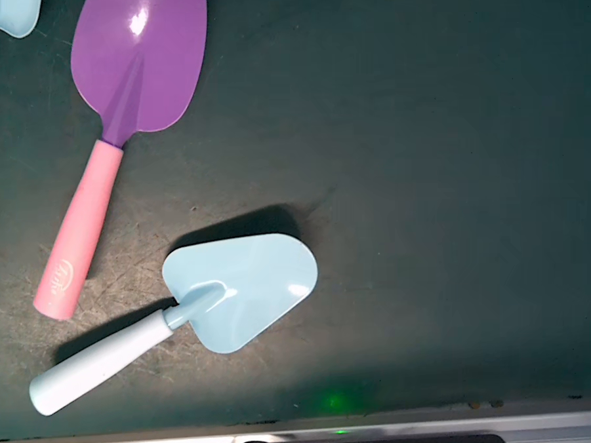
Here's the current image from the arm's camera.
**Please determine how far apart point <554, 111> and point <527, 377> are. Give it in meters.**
My estimate is 0.152 meters.

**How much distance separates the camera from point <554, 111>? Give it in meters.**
It's about 0.286 meters away.

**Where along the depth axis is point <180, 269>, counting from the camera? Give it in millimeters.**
The depth is 266 millimeters.

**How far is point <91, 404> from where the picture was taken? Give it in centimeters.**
Estimated at 28.6 centimeters.

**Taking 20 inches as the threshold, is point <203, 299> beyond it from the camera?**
No.

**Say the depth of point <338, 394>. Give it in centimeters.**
The camera is 31.2 centimeters from point <338, 394>.

